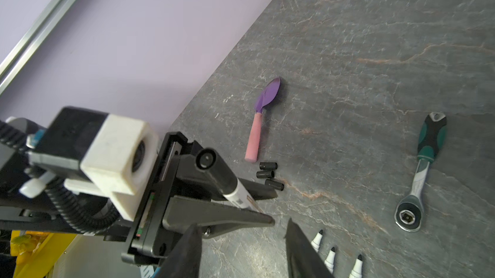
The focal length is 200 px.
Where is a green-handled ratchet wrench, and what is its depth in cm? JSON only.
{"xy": [409, 212], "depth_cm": 22.4}
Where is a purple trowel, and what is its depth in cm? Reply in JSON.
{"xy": [268, 94], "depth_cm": 45.6}
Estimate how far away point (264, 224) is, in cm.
14.4
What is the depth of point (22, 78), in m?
0.479
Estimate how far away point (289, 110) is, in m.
0.430
